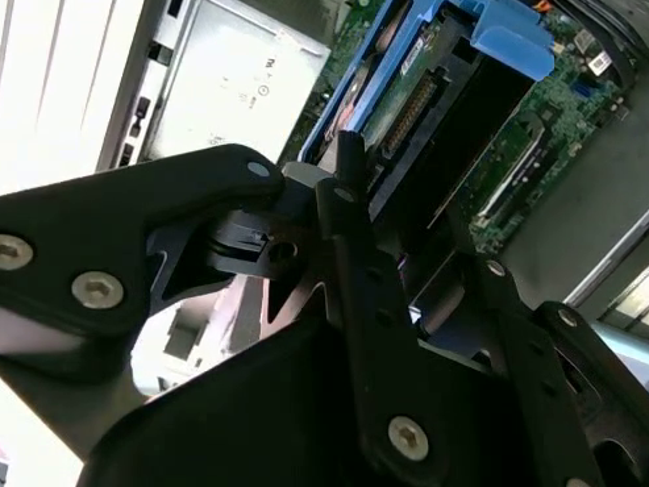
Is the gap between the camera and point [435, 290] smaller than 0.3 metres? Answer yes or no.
Yes
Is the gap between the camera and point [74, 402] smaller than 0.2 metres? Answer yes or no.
Yes
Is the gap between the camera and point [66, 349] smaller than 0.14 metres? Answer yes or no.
Yes
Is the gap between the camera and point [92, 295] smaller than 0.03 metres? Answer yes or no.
No
